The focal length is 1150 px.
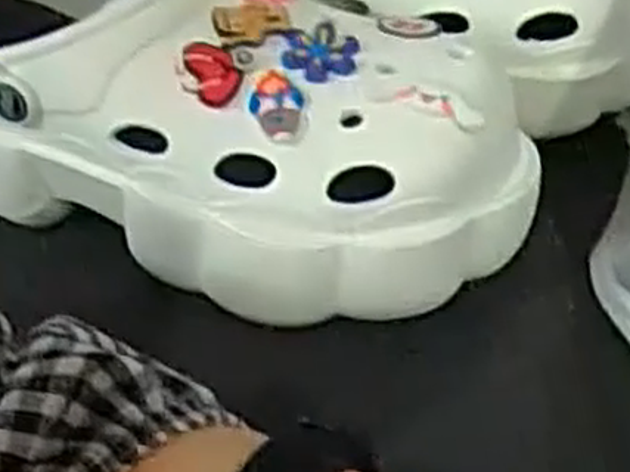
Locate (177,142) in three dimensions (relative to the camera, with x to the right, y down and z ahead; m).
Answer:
(-0.048, -0.033, 0.405)

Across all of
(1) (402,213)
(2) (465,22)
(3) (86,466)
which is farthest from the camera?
(2) (465,22)

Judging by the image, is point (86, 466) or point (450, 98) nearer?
point (86, 466)

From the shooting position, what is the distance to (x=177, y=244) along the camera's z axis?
0.414 metres

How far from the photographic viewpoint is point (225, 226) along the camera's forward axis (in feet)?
1.327

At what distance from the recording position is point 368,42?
416mm

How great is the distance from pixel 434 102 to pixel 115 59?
11.3 centimetres

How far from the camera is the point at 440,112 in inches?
15.61

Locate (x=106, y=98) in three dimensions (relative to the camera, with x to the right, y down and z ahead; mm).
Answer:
(-74, -49, 409)

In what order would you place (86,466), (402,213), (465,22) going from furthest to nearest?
(465,22)
(402,213)
(86,466)

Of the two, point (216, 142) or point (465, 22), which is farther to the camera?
point (465, 22)

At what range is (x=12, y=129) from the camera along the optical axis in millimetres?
426

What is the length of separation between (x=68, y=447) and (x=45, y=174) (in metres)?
0.173

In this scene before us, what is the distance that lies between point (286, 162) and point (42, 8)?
0.483 feet

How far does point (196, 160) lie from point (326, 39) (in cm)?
6.6

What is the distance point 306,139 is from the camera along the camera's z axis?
1.309 feet

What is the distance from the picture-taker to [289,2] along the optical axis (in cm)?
42.6

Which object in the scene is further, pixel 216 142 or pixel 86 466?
pixel 216 142

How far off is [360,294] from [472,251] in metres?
0.043

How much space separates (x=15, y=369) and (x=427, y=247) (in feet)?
0.537

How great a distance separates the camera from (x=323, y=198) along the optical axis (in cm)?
40.0

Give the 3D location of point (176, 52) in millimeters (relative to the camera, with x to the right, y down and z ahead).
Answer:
(-49, -64, 404)

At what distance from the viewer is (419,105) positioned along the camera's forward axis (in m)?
0.397
